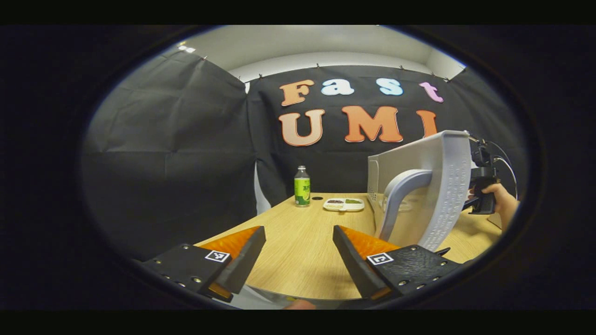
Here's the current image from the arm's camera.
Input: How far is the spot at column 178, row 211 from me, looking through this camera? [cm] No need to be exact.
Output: 54
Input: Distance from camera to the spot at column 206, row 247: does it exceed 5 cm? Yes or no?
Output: yes
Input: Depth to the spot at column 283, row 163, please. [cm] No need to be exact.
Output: 110
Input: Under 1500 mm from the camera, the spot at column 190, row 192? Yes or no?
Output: yes
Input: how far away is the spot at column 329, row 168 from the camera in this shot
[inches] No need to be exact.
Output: 37
